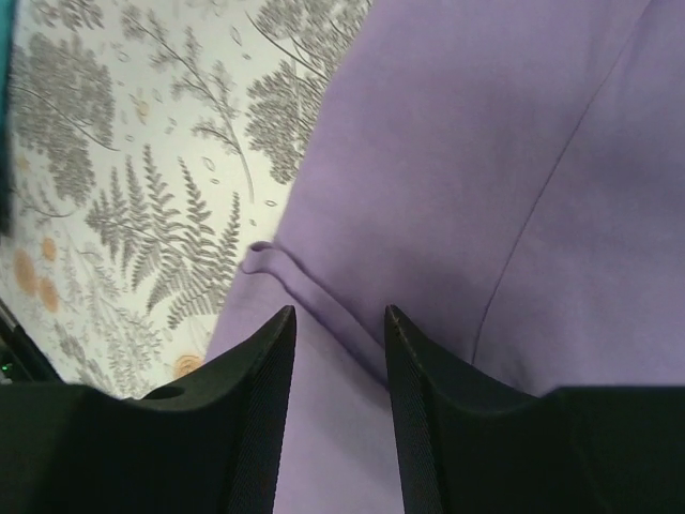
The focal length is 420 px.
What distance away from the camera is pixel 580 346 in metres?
0.123

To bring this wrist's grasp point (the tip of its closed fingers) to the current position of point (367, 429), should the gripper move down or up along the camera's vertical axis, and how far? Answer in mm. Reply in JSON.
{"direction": "down", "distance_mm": 47}

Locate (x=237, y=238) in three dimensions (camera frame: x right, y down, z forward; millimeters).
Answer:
(-52, -11, 205)

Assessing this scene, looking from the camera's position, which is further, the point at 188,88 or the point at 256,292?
the point at 188,88

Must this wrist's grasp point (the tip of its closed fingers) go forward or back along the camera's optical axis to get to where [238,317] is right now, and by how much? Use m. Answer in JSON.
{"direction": "forward", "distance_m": 0.040}

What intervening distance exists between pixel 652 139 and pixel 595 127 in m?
0.013

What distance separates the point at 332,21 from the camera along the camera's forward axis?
15.9cm

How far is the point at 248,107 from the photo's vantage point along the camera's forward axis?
0.616 ft

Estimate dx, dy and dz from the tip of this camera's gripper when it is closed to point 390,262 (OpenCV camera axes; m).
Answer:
(0.018, -0.019, 0.003)

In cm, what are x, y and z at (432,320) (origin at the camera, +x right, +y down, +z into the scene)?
(3.1, 2.0, 14.6)

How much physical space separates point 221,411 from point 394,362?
0.064m

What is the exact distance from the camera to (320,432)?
179 millimetres

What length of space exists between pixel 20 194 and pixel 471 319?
0.355 meters

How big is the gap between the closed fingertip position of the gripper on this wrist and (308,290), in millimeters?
25

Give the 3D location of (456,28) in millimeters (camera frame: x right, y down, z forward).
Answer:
(34, -71, 126)

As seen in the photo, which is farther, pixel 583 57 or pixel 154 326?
pixel 154 326

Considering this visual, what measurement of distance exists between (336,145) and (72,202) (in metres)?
0.223

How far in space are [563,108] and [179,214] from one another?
186mm

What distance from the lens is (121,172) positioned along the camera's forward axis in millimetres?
248

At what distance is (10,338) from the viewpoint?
378 millimetres

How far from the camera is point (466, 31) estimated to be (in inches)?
4.91

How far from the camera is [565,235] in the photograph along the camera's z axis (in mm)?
120

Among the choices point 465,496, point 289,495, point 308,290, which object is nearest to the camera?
point 465,496

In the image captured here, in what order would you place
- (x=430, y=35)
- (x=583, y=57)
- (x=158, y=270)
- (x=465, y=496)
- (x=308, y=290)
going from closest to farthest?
(x=465, y=496) → (x=583, y=57) → (x=430, y=35) → (x=308, y=290) → (x=158, y=270)

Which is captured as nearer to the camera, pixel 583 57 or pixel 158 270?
pixel 583 57

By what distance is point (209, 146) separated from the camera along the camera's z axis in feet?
0.673

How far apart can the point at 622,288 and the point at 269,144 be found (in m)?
0.143
